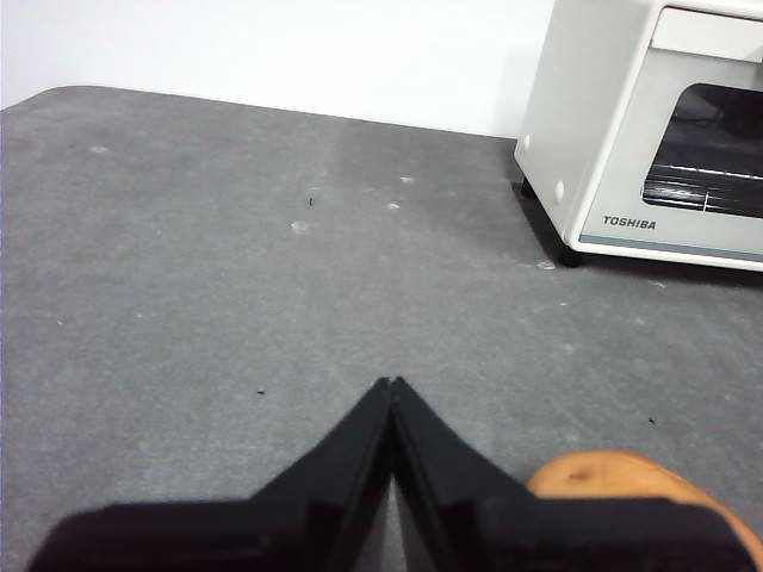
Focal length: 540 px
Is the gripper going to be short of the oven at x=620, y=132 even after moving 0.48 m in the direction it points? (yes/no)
no
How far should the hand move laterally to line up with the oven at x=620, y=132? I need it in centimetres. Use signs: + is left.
-15.5
